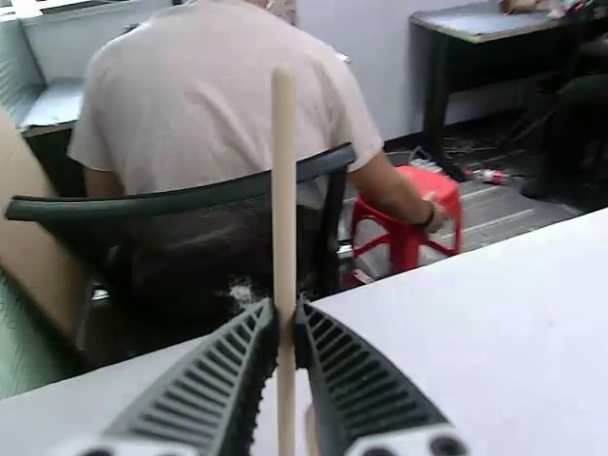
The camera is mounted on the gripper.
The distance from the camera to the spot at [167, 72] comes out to 22.6 inches.
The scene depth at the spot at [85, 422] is 17.0 inches.
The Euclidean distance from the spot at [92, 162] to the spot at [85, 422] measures 14.9 inches.
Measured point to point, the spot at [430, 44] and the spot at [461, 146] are 20.9 inches apart.
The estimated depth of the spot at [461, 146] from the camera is 87.1 inches.
